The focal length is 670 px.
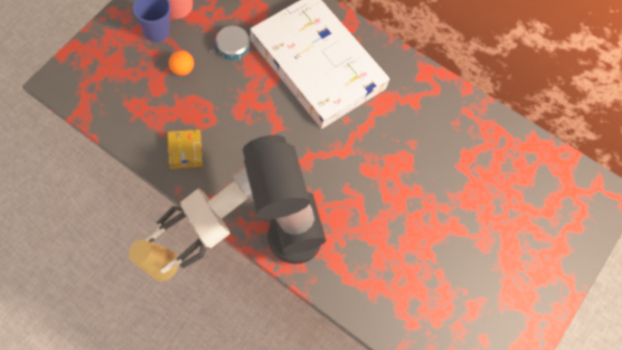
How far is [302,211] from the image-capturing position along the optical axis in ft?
4.106

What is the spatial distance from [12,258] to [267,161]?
1546 mm

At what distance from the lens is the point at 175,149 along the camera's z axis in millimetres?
1529

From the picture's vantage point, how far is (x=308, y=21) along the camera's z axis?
167.2cm

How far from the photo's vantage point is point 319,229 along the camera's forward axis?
137.2cm

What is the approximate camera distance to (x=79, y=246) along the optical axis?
2.310 meters

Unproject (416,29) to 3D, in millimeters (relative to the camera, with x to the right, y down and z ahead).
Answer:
(308, -428, 2004)

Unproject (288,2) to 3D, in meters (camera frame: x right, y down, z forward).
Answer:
(-0.061, -0.450, 1.749)

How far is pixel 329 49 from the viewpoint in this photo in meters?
1.647

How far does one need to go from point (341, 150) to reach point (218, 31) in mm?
429

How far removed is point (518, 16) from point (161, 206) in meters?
1.353

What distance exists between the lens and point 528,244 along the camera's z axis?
1.561m

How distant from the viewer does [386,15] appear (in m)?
2.034

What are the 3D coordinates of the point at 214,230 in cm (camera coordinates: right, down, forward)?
(-19.3, 11.2, 132.3)

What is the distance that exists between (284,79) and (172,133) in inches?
12.17

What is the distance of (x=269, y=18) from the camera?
1.665m
